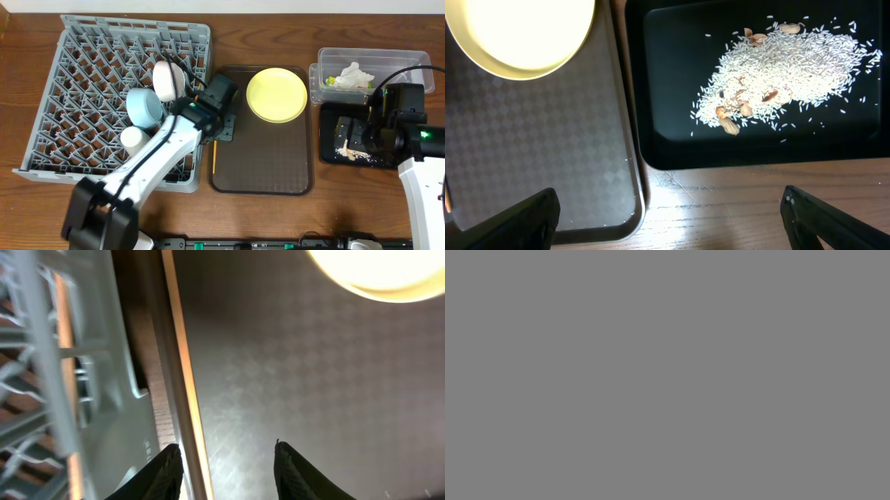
the yellow-green plate @ 376,267 left or right of hand = right
the chopstick @ 182,360 sideways distance from gripper = left by 3.3 centimeters
lens-to-chopstick @ 182,360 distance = 18.0 centimeters
